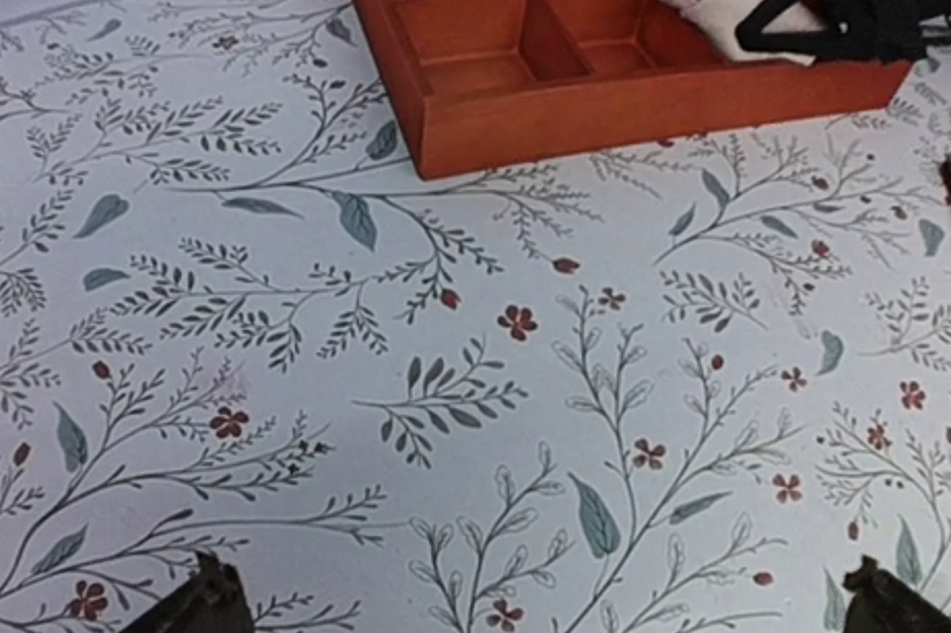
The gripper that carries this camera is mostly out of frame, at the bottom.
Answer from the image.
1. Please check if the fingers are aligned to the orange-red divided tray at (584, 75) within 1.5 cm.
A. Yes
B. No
B.
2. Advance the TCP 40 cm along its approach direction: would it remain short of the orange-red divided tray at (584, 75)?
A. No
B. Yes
A.
